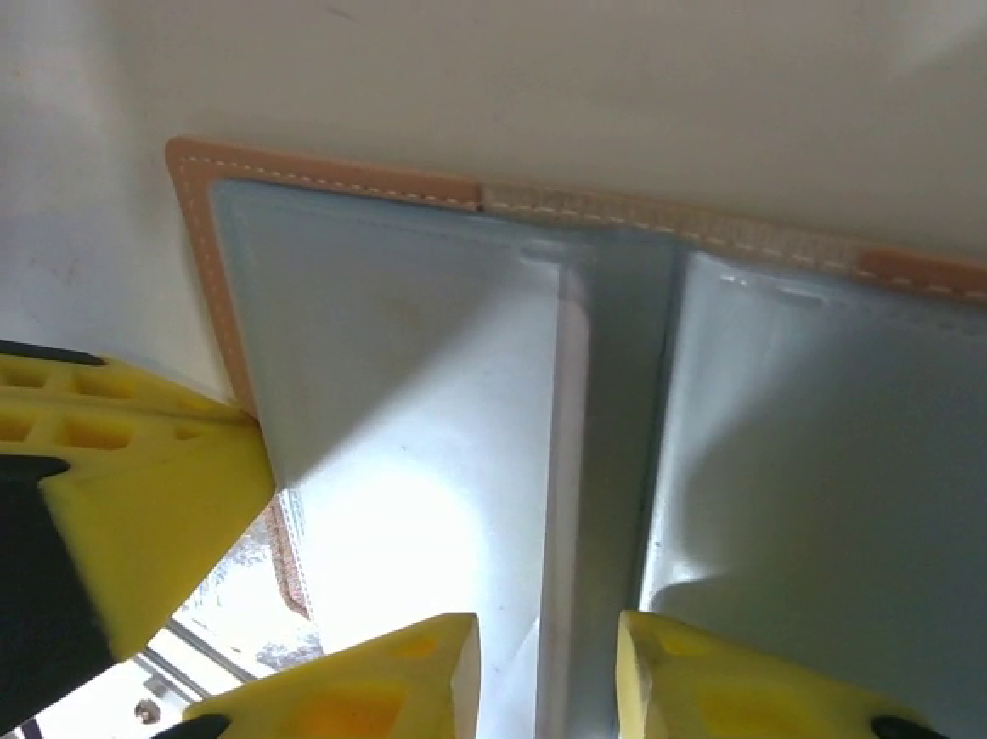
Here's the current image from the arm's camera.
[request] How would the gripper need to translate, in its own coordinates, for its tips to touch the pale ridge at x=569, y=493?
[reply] 0.002 m right, then 0.024 m up, then 0.003 m forward.
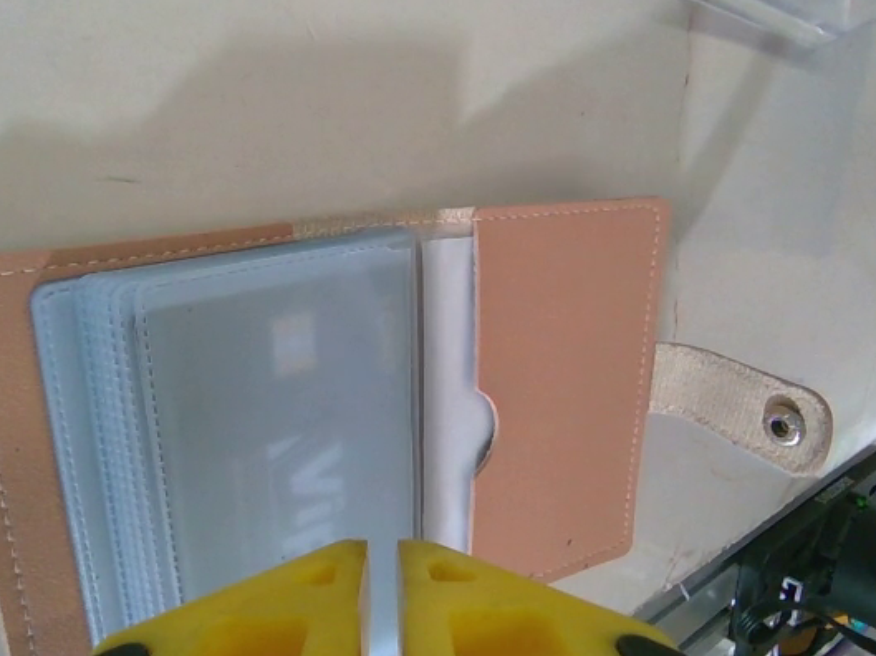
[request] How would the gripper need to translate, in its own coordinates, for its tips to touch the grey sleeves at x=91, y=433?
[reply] 0.045 m left, then 0.014 m up, then 0.015 m forward.
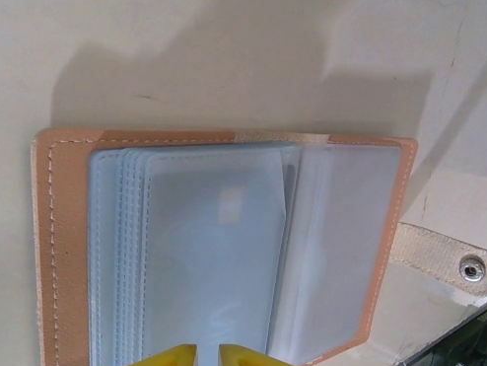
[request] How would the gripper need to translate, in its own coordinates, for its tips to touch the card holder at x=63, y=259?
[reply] 0.035 m left, then 0.022 m up, then 0.011 m forward.
